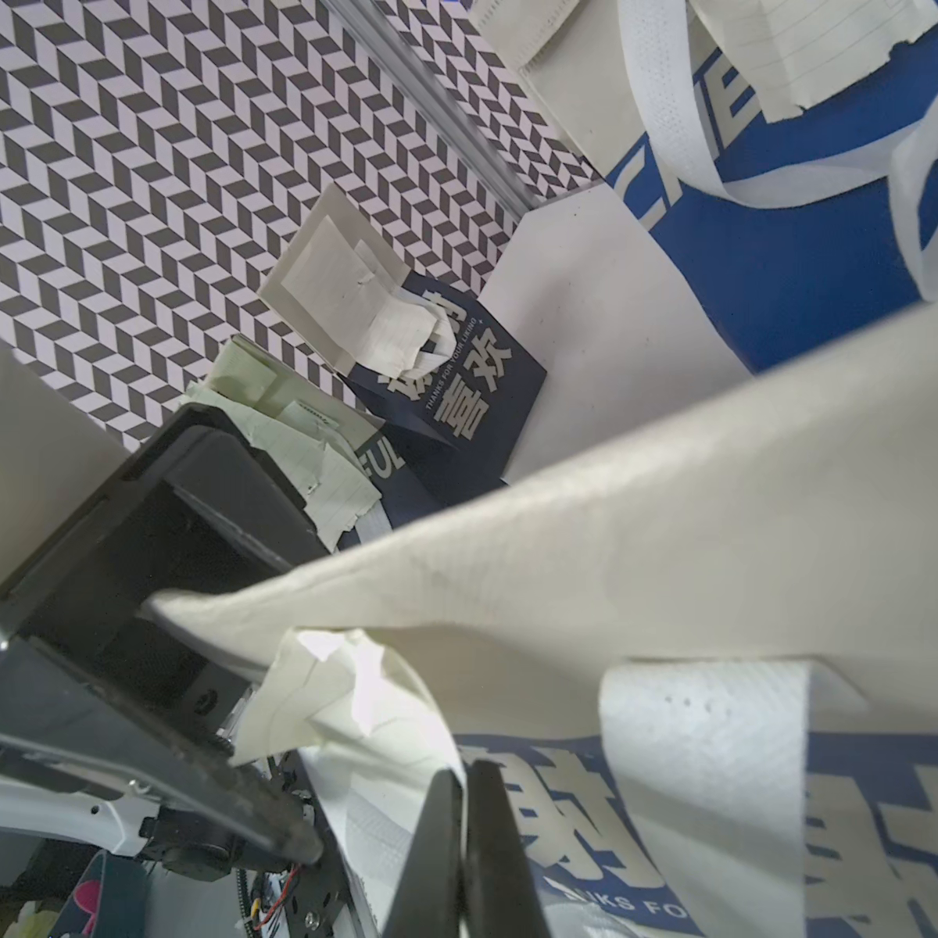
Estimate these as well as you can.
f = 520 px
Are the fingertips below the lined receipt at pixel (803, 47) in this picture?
yes
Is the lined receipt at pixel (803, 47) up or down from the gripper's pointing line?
up
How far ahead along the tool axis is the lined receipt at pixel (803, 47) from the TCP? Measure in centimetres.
18.4 centimetres
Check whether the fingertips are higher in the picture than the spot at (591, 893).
yes
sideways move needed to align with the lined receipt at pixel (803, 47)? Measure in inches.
right by 5.3 inches
